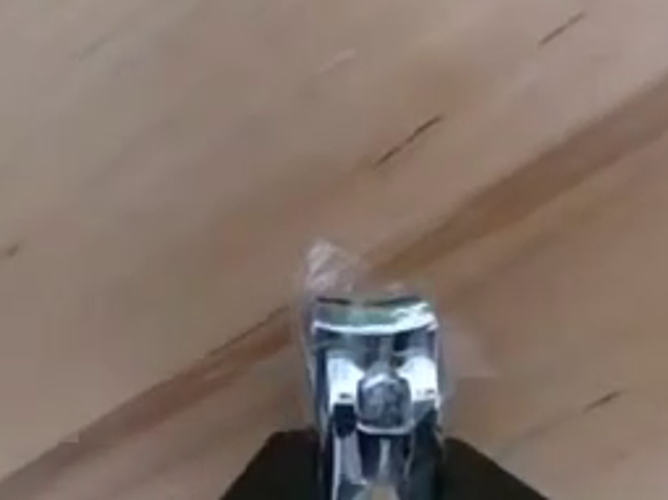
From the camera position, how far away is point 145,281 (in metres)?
0.105

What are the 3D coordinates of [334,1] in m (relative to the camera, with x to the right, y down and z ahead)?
(0.000, -0.028, 0.101)

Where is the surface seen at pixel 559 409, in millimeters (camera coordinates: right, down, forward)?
(30, 21, 113)

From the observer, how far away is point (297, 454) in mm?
97

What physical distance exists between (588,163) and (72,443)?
0.074 metres

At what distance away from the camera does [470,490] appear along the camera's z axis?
85mm

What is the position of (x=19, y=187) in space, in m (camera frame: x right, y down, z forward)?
(-0.038, -0.007, 0.101)

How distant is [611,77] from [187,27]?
51mm

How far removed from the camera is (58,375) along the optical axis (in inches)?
4.16

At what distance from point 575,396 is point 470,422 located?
0.014 metres

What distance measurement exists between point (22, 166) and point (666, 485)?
95 mm

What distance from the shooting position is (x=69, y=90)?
0.100m

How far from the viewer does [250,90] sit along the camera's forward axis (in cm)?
10.2

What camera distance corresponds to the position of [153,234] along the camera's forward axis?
0.104 m

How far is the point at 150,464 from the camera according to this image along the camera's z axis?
4.29 inches

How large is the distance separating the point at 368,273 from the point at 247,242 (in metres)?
0.016

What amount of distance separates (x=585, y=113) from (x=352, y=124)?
0.028 metres

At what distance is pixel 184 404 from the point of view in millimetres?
108
